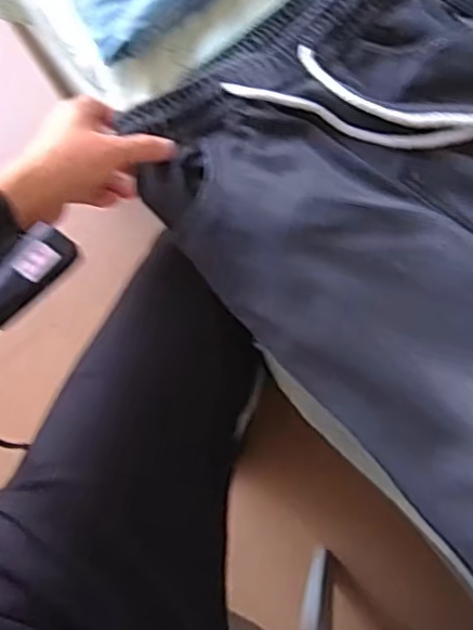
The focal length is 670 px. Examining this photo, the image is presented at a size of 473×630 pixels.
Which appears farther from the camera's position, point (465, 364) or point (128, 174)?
point (128, 174)

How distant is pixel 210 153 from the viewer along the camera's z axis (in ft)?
1.88

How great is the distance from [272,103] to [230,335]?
0.678 ft

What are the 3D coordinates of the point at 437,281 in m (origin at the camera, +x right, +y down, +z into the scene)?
(0.160, -0.027, 0.528)

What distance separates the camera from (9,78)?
5.789 feet

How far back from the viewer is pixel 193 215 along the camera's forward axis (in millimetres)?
571

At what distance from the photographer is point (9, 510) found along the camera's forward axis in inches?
21.24

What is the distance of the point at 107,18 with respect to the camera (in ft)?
1.92

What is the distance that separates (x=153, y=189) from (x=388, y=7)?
272 millimetres

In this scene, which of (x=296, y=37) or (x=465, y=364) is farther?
(x=296, y=37)

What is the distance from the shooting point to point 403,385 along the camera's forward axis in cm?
54.0

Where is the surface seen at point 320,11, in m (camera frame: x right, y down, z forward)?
(0.077, -0.279, 0.578)

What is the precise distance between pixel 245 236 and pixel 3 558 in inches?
11.18

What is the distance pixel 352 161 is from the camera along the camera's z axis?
0.57 meters

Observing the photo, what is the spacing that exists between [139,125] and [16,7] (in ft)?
1.02

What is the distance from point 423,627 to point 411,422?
59.9 cm

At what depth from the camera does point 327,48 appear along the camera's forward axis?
22.86 inches

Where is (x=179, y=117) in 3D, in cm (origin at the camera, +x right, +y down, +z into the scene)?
(-5.1, -17.4, 57.6)

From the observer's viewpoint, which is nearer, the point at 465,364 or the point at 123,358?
the point at 465,364

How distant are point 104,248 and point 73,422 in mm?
567

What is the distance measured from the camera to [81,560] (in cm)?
53.7
